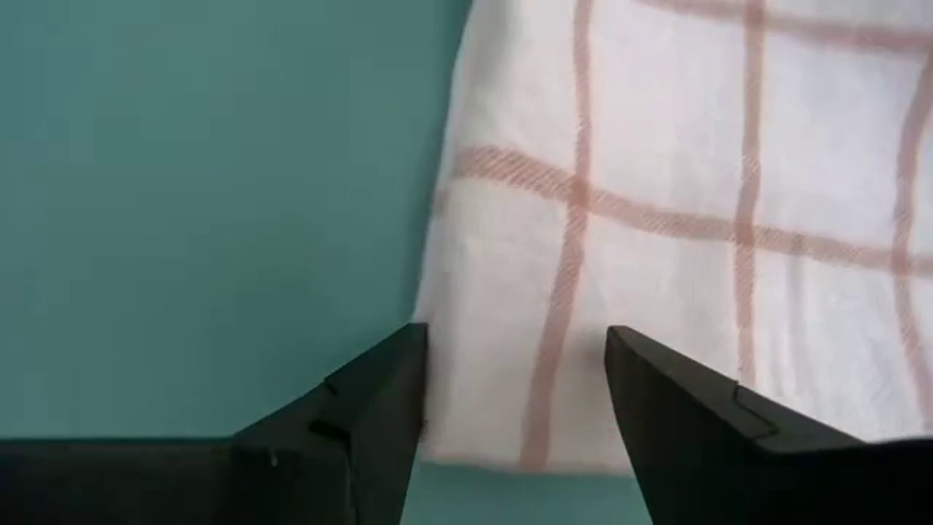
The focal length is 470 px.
Relative to the jaws, the side-to-side position of the cloth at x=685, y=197 is 2 in right.
The vertical component of the cloth's offset from the gripper axis, in the wrist image, is 1 in up.
